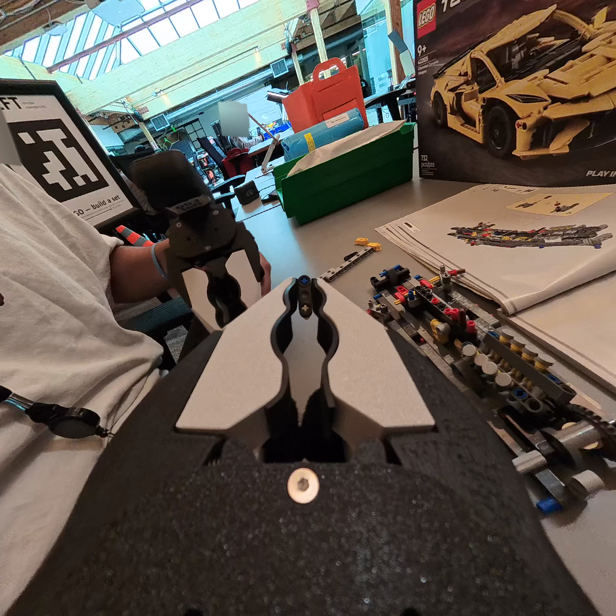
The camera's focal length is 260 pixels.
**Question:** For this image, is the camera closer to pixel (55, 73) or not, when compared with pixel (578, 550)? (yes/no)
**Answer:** no

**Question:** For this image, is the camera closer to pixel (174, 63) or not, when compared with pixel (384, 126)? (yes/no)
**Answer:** no

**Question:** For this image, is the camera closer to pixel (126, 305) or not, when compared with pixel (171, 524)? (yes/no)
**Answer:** no

